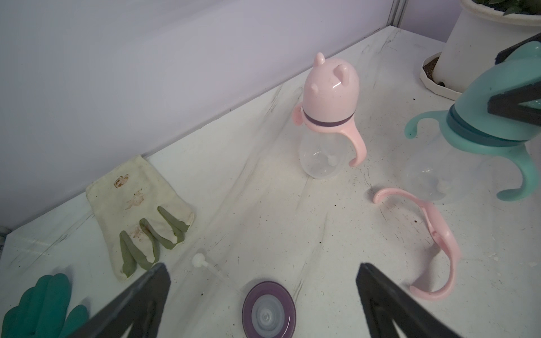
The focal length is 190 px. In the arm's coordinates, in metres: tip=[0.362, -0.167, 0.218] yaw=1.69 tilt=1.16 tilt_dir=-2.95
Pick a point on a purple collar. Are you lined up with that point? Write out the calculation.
Purple collar: pixel (268, 310)
Spot straight below the gripper: (291, 307)
Error right in the image ≈ -0.027 m
Error up in the image ≈ -0.003 m
Image right, in the arm's axes = (cos(yaw), sin(yaw)) = (cos(1.69), sin(1.69)) = (-0.119, 0.993)
Image up, in the arm's axes = (-sin(yaw), cos(yaw)) = (-0.993, -0.119)
Move = error right · image right + error up · image up = -0.027 · (-0.119, 0.993) + (-0.003) · (-0.993, -0.119) = (0.006, -0.026) m
New position = tip + move = (0.362, -0.167) + (0.006, -0.026) = (0.368, -0.193) m
Length of the move = √(0.006² + (-0.026)²) = 0.027 m
Lined up (within 0.02 m)? 0.027 ≥ 0.02, so no
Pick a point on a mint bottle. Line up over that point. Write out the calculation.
Mint bottle: pixel (474, 116)
Spot straight below the gripper: (291, 307)
Error right in the image ≈ 0.203 m
Error up in the image ≈ 0.133 m
Image right, in the arm's axes = (cos(yaw), sin(yaw)) = (cos(1.69), sin(1.69)) = (-0.119, 0.993)
Image up, in the arm's axes = (-sin(yaw), cos(yaw)) = (-0.993, -0.119)
Move = error right · image right + error up · image up = 0.203 · (-0.119, 0.993) + 0.133 · (-0.993, -0.119) = (-0.156, 0.186) m
New position = tip + move = (0.362, -0.167) + (-0.156, 0.186) = (0.206, 0.019) m
Length of the move = √((-0.156)² + 0.186²) = 0.243 m
Lined up to begin with (within 0.02 m)? 0.243 ≥ 0.02, so no
